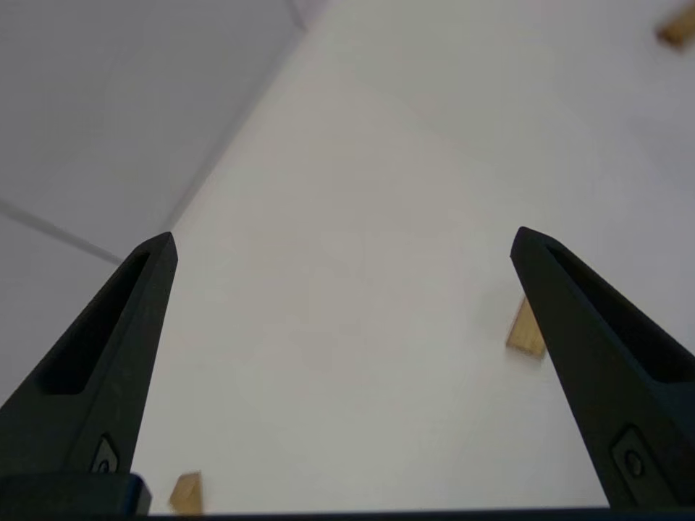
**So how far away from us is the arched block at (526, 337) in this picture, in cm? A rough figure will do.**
~41 centimeters

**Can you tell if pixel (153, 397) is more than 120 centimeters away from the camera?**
nope

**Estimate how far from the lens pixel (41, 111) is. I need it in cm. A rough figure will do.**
~41 centimeters

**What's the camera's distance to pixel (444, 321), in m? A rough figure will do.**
~0.46 meters

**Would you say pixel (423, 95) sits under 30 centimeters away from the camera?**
nope

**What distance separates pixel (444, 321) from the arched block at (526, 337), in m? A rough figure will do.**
~0.08 meters

